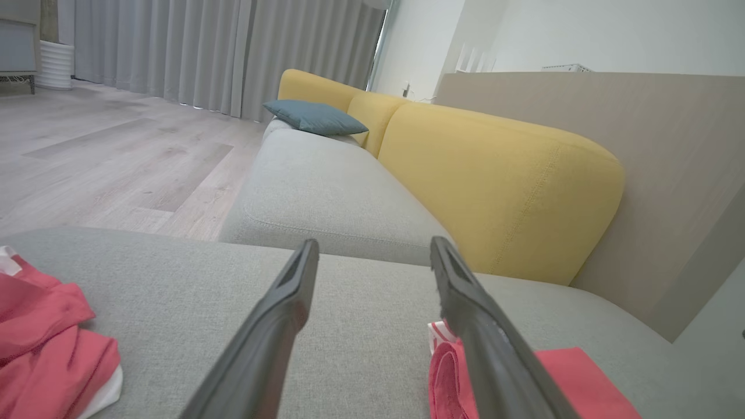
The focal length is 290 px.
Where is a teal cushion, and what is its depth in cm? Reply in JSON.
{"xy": [316, 118], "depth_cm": 158.4}
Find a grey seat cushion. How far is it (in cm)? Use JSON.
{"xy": [322, 194], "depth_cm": 69.8}
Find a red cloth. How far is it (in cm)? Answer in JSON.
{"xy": [58, 358], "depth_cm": 16.7}
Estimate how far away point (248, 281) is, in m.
0.328
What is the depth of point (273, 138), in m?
1.224
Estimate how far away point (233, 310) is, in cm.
28.0
